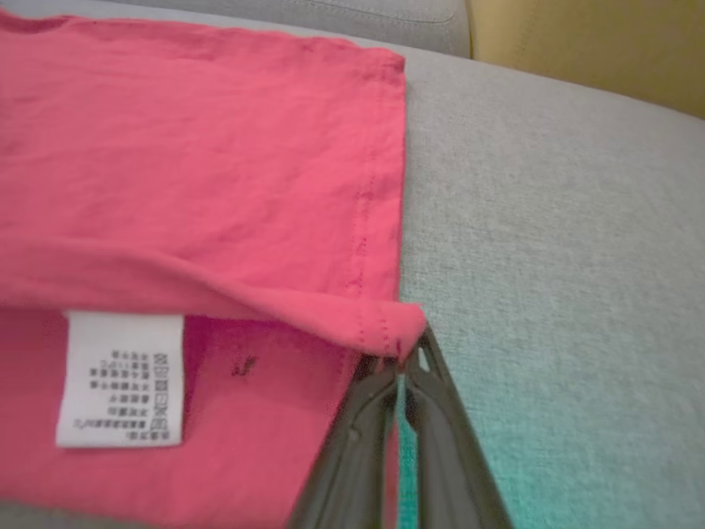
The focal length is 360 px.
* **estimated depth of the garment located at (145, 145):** 16 cm
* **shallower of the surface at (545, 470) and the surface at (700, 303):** the surface at (545, 470)
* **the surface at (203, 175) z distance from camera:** 15 cm
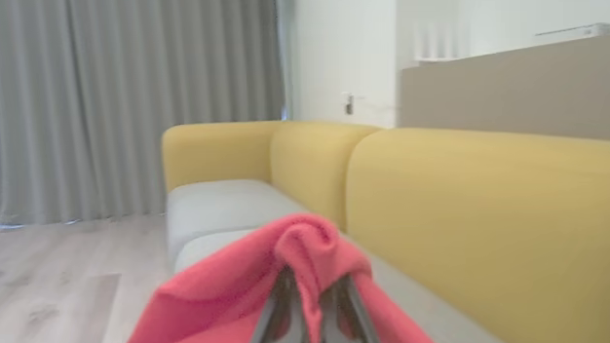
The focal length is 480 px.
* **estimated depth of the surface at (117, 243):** 286 cm
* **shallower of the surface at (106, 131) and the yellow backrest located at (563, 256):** the yellow backrest located at (563, 256)
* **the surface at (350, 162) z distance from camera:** 165 cm
